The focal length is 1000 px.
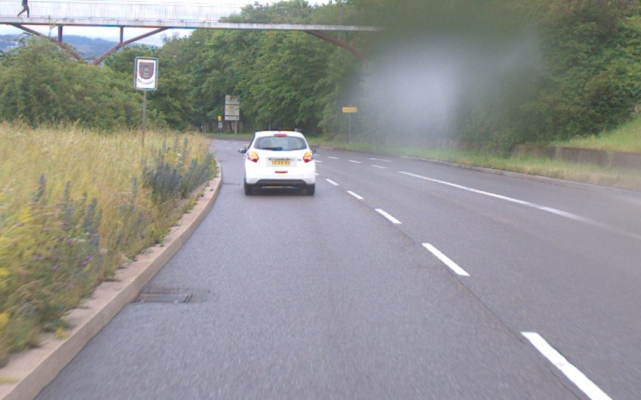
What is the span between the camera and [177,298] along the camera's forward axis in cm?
949

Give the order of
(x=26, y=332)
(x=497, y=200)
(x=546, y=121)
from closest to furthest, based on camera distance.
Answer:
(x=26, y=332)
(x=497, y=200)
(x=546, y=121)

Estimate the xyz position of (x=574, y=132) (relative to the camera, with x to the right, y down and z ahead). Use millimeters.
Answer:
(9520, -2422, 37224)

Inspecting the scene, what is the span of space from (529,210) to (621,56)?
20.6 meters

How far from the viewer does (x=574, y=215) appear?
1850cm

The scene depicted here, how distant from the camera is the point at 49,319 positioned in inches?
271

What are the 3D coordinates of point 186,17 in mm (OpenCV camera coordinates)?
(-8912, -11673, 66430)

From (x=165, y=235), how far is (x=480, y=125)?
34479mm

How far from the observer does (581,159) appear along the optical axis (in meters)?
33.8

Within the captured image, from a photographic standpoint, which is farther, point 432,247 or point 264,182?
point 264,182

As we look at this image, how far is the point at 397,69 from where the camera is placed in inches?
2260

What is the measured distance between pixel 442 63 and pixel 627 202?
113 feet

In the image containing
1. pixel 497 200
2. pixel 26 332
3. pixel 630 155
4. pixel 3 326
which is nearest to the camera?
pixel 3 326

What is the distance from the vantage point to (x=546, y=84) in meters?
39.2

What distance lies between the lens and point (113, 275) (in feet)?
30.4

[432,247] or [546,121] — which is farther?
[546,121]

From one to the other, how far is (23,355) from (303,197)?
17.5 metres

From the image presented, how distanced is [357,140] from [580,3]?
114 ft

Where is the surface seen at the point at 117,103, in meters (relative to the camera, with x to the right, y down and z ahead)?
(-7.37, -3.35, 36.38)

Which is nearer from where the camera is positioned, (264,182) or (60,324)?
(60,324)

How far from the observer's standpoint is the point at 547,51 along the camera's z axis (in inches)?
1536

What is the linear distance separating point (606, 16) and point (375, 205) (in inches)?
896

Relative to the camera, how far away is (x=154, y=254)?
37.1 ft
